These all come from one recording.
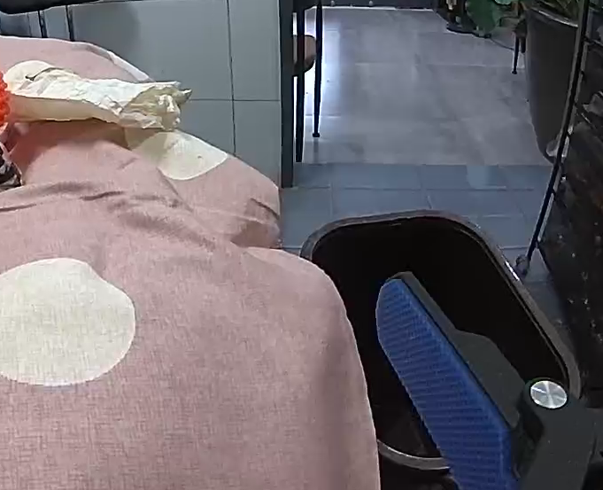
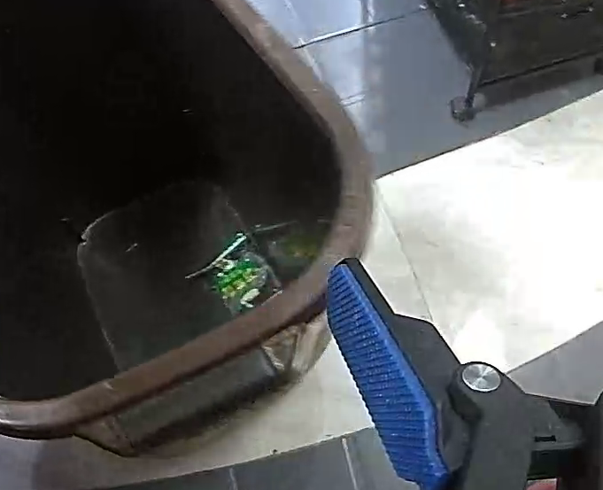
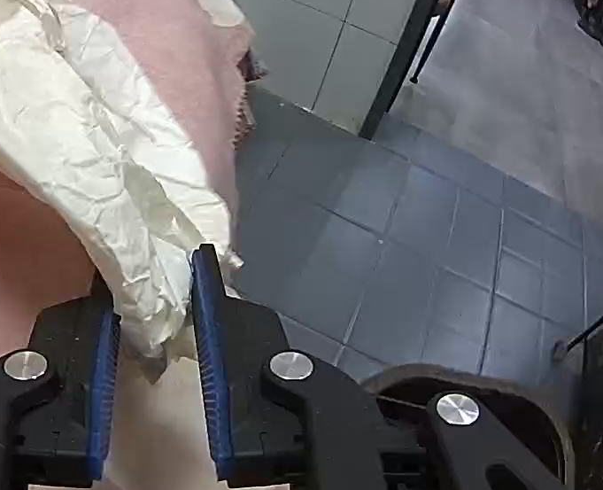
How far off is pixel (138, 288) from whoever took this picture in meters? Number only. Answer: 0.10
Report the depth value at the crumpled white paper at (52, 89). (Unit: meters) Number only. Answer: 0.09
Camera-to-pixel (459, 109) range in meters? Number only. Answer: 1.94
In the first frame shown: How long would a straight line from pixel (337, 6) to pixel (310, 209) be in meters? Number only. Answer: 3.26
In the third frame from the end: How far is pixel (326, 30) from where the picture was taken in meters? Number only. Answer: 3.64
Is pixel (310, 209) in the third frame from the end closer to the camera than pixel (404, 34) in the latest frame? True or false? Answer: False
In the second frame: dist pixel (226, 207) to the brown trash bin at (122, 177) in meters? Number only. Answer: 0.11
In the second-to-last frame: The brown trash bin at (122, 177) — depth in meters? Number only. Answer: 0.52
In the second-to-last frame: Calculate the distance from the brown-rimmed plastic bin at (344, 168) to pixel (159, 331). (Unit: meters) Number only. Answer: 0.35
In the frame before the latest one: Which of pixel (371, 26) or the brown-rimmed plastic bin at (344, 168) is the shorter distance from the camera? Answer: brown-rimmed plastic bin at (344, 168)
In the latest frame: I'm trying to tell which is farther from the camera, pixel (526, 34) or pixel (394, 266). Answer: pixel (526, 34)
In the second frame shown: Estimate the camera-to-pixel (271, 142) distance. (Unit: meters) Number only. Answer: 0.32
